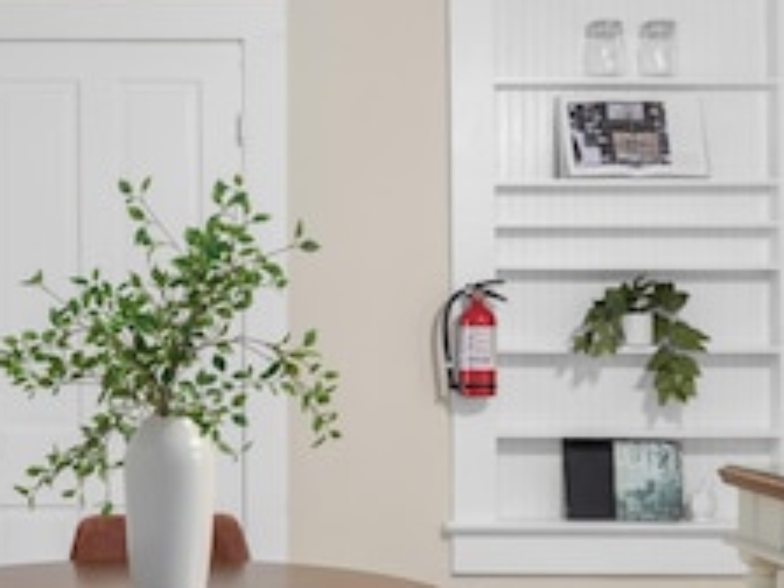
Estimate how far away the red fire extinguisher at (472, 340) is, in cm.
466.0
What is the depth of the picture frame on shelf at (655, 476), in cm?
478.1
